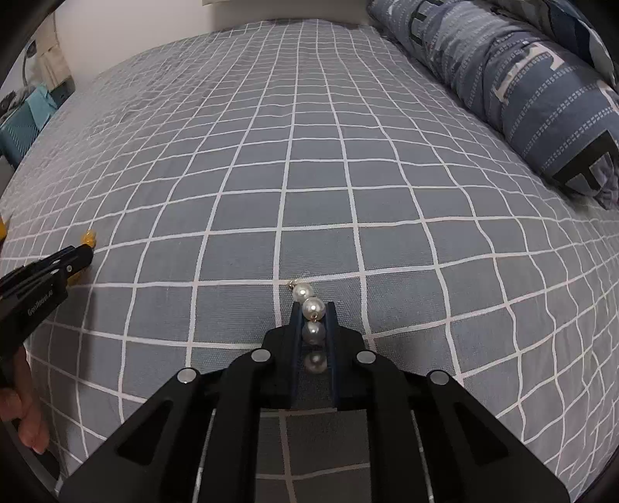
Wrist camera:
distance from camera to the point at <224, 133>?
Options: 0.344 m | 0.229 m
0.229 m
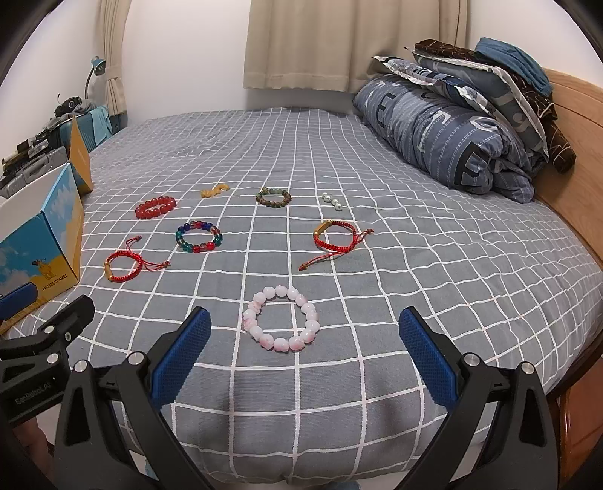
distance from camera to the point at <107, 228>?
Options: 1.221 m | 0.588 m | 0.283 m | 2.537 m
0.283 m
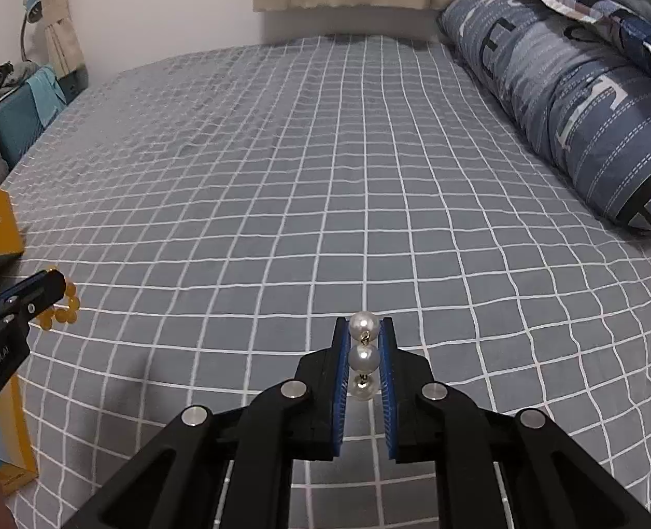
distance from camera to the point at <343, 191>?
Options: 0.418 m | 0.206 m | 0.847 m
0.418 m
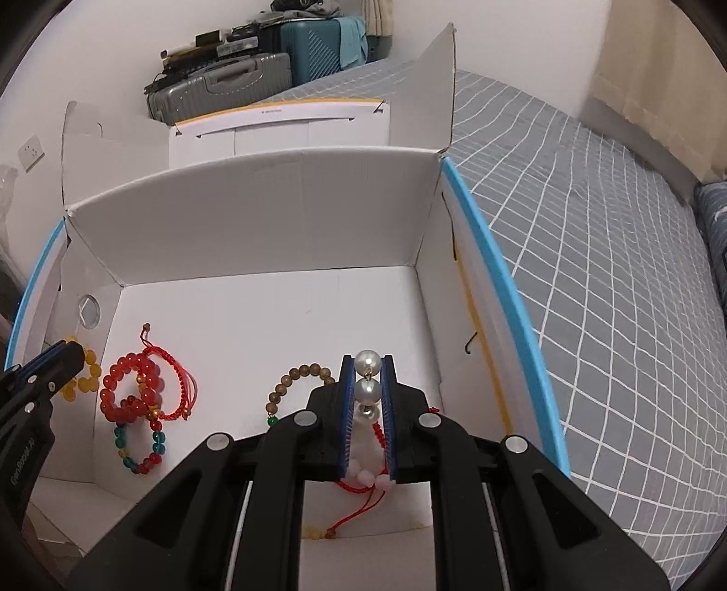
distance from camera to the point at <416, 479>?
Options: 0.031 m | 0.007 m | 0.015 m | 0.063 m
0.063 m
